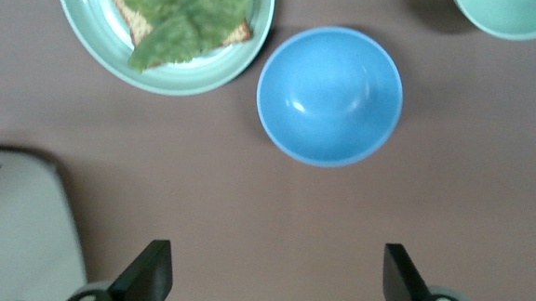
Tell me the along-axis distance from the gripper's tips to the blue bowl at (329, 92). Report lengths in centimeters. 22.2 centimeters
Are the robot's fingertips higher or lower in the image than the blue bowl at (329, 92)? lower
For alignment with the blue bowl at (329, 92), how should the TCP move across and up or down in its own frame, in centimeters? right by 4.0 centimeters and up by 7.9 centimeters
